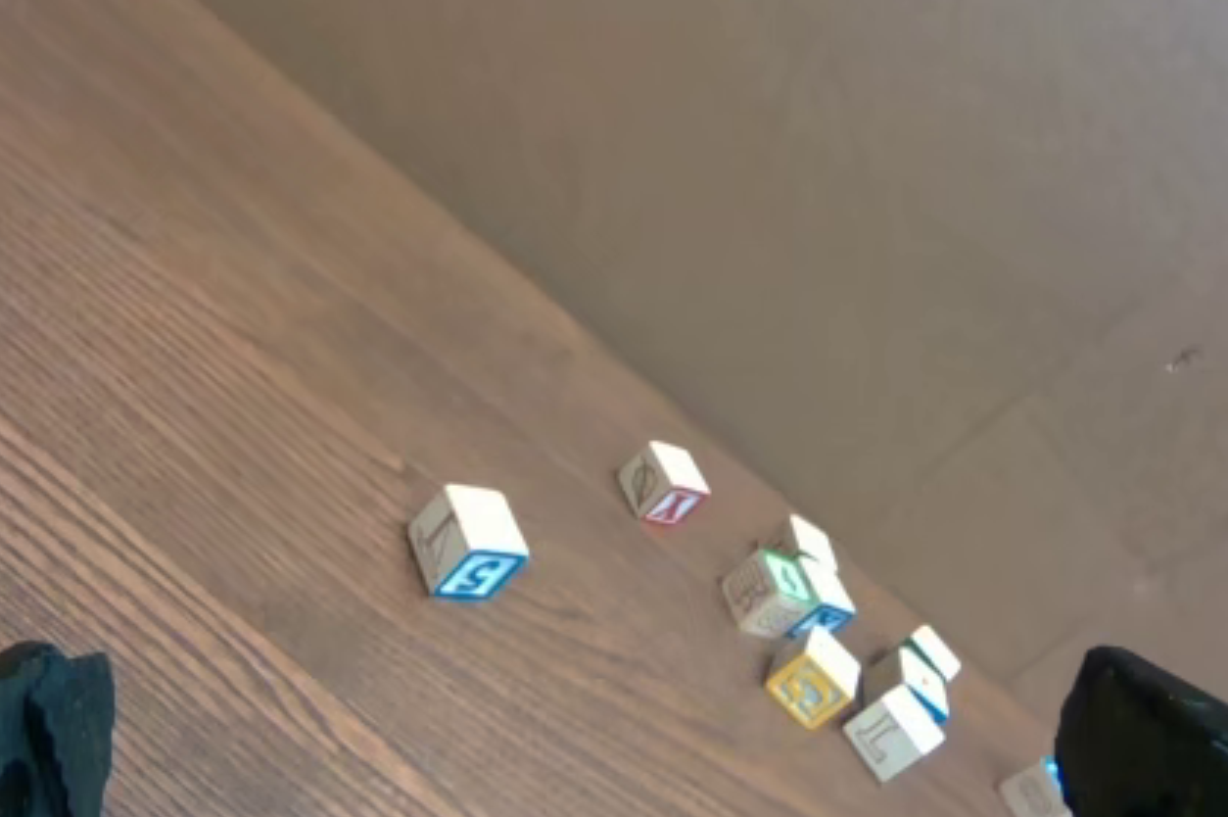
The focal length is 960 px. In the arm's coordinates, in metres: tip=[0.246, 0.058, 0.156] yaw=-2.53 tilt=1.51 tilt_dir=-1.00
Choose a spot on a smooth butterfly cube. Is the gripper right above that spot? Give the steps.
Smooth butterfly cube: pixel (818, 668)
Going straight down, the gripper lands: below the picture
Offset right in the picture ≈ 0.261 m
Offset up in the picture ≈ 0.249 m
Picture right, in the arm's axes = (cos(yaw), sin(yaw)) = (cos(-2.53), sin(-2.53)) = (-0.819, -0.574)
Picture up, in the arm's axes = (-sin(yaw), cos(yaw)) = (0.574, -0.819)
Move = offset right × picture right + offset up × picture up = 0.261 × (-0.819, -0.574) + 0.249 × (0.574, -0.819) = (-0.071, -0.354) m
New position = tip + move = (0.246, 0.058) + (-0.071, -0.354) = (0.175, -0.296) m
Distance to move = √((-0.071)² + (-0.354)²) = 0.361 m
Lined up (within 0.02 m)? 0.361 ≥ 0.02, so no
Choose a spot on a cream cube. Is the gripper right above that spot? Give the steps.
Cream cube: pixel (465, 533)
Going straight down, the gripper lands: below the picture
Offset right in the picture ≈ 0.066 m
Offset up in the picture ≈ 0.203 m
Picture right, in the arm's axes = (cos(yaw), sin(yaw)) = (cos(-2.53), sin(-2.53)) = (-0.819, -0.574)
Picture up, in the arm's axes = (-sin(yaw), cos(yaw)) = (0.574, -0.819)
Move = offset right × picture right + offset up × picture up = 0.066 × (-0.819, -0.574) + 0.203 × (0.574, -0.819) = (0.062, -0.204) m
New position = tip + move = (0.246, 0.058) + (0.062, -0.204) = (0.308, -0.146) m
Distance to move = √(0.062² + (-0.204)²) = 0.213 m
Lined up (within 0.02 m)? 0.213 ≥ 0.02, so no
